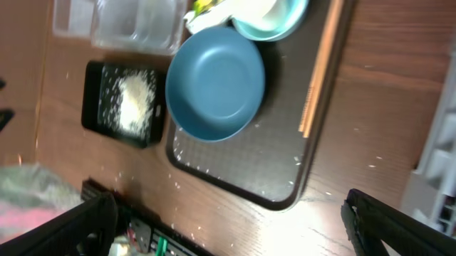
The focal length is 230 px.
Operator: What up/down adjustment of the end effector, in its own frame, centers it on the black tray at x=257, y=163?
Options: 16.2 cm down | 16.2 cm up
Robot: 16.2 cm down
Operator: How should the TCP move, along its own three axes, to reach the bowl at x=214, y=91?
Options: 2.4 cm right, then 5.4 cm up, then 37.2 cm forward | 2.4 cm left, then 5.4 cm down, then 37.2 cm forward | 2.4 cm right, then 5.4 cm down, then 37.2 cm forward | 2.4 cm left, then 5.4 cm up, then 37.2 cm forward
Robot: 2.4 cm left, then 5.4 cm down, then 37.2 cm forward
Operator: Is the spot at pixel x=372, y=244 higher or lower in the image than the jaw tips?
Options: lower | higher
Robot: lower
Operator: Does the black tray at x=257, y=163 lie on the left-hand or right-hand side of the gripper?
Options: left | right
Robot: right
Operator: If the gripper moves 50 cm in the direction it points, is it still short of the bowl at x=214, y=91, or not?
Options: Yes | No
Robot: No
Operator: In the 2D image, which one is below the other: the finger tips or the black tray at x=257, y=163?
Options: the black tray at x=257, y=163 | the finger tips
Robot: the finger tips
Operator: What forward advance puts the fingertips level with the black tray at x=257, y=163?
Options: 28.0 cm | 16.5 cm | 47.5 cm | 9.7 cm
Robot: 28.0 cm
